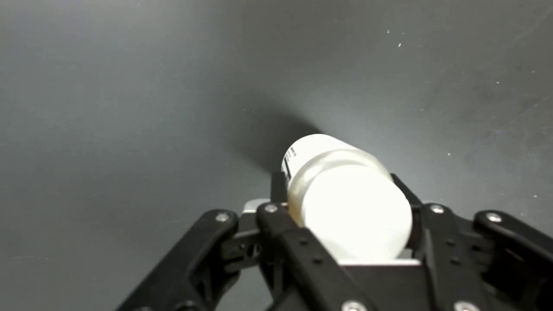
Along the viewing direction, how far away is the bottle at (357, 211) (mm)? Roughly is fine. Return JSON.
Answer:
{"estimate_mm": 129}
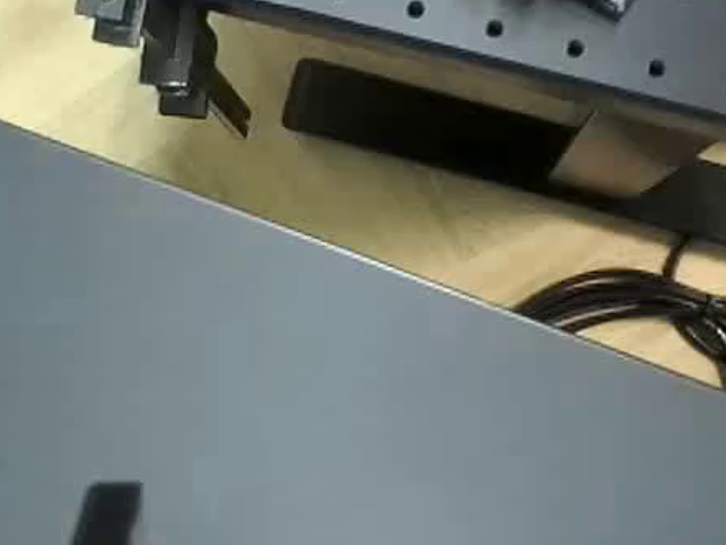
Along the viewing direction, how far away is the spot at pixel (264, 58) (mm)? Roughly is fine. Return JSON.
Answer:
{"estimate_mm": 1359}
